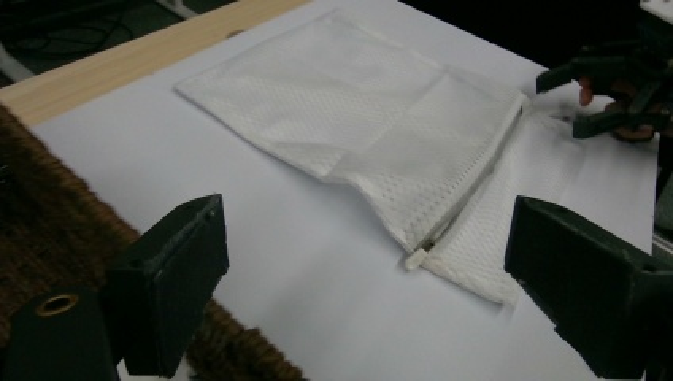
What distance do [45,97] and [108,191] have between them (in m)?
0.166

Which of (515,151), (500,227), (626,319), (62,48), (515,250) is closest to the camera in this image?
(626,319)

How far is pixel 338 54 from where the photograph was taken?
1.466 feet

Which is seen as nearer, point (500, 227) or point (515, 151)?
point (500, 227)

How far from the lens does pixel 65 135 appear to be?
302 millimetres

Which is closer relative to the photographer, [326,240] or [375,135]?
[326,240]

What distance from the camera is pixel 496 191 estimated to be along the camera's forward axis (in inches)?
13.30

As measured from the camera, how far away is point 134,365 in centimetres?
6.6

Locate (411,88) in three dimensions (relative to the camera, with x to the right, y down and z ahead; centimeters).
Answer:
(9.4, -12.9, 43.0)

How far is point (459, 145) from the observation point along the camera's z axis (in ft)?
1.125

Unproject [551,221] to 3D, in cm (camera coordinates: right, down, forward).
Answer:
(5.0, 0.7, 8.0)

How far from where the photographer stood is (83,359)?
4.9 cm

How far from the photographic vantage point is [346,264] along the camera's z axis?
26.8 cm

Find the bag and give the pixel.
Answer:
(373, 135)

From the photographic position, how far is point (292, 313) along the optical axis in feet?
0.783

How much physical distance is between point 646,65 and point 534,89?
13.1cm

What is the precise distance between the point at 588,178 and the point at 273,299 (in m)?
0.359

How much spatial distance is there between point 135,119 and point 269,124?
125 mm
